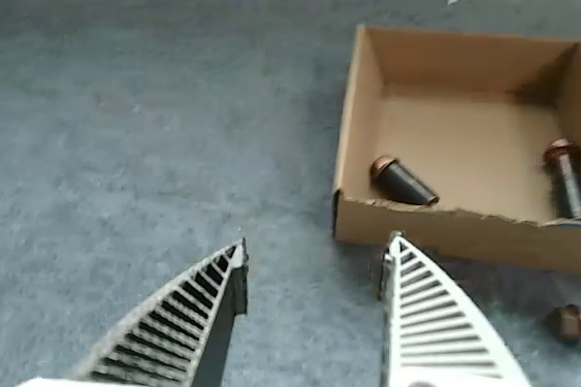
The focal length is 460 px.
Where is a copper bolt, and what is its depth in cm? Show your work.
Position in the image: (570, 324)
Edge pixels: (574, 304), (574, 344)
Size in pixels = 344 - 304 = 40 px
Actual size ≈ 1.9 cm
Distance = focal length · actual size / size in pixels = 460 · 1.9 / 40 = 21.9 cm
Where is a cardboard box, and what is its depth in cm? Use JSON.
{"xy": [470, 108], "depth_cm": 33.7}
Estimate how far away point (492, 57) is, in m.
0.324
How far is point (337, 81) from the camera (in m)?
0.369
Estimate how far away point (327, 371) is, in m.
0.232
